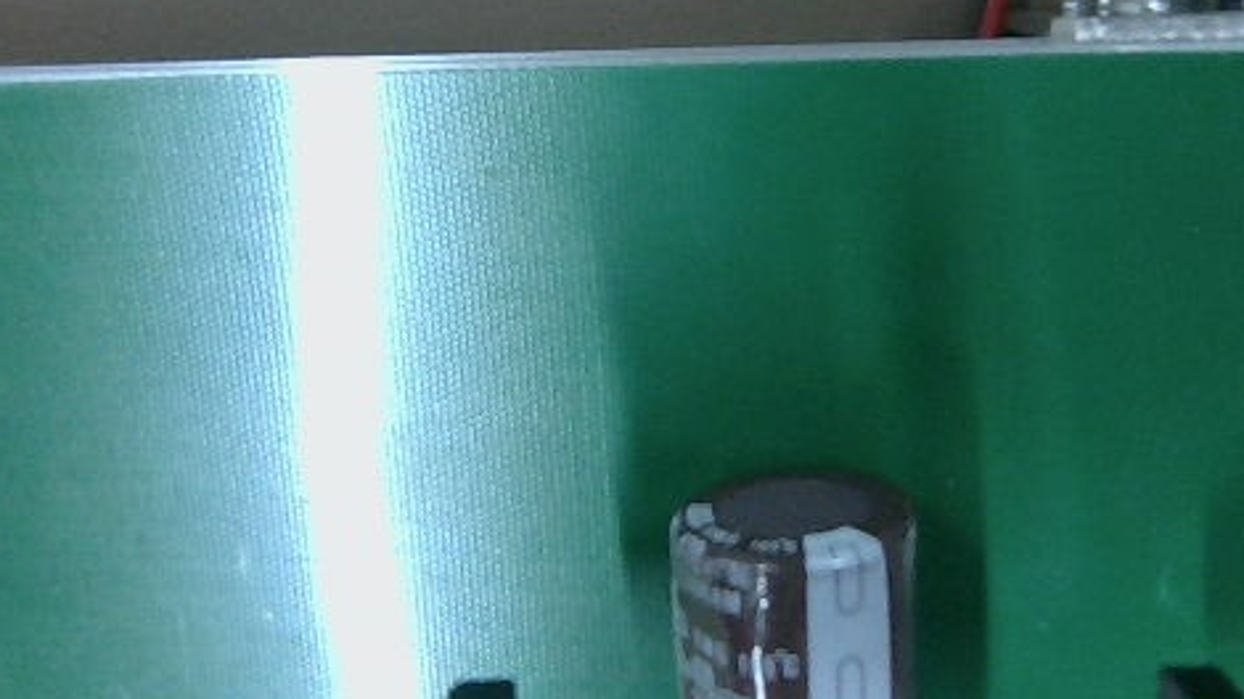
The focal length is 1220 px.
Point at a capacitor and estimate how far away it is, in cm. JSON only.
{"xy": [803, 689], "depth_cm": 14.9}
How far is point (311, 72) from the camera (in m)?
0.161
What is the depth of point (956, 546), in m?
0.168
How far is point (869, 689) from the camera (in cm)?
15.2
